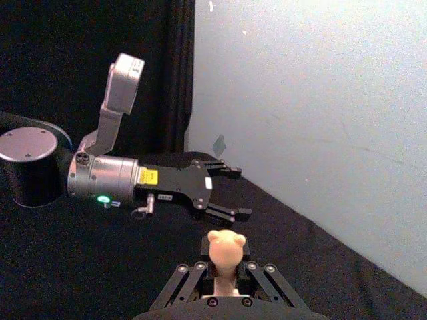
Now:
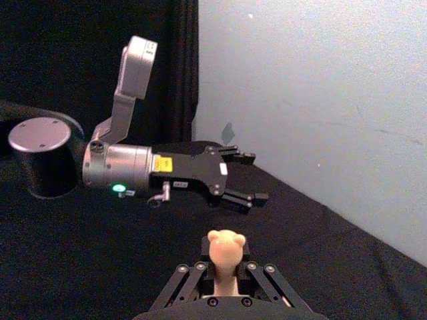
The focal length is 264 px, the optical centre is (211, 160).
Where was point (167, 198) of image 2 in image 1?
[150, 210]
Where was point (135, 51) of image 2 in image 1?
[122, 68]
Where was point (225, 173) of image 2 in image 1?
[210, 187]
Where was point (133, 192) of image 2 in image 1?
[119, 203]
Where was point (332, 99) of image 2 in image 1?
[319, 116]
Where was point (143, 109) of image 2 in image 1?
[136, 118]
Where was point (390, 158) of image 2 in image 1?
[373, 176]
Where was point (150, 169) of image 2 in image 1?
[135, 181]
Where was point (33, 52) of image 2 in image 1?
[28, 58]
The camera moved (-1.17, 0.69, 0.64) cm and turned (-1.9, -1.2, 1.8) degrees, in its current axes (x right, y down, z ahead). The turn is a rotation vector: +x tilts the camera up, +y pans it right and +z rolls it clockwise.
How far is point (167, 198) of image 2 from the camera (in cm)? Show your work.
Match in image 1: (150, 210)
Lens distortion: small
Corrected for the turn = (150, 210) rotated by (1.9, 1.2, -1.8) degrees = (158, 203)
Parallax in x = 158 − 167 = -9 px, too small to triangulate
Depth by eye ≈ 30.2 cm
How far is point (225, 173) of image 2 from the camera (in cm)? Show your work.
Match in image 1: (210, 187)
Lens distortion: small
Corrected for the turn = (210, 187) rotated by (1.9, 1.2, -1.8) degrees = (216, 178)
Parallax in x = 216 − 225 = -9 px, too small to triangulate
Depth by eye ≈ 33.7 cm
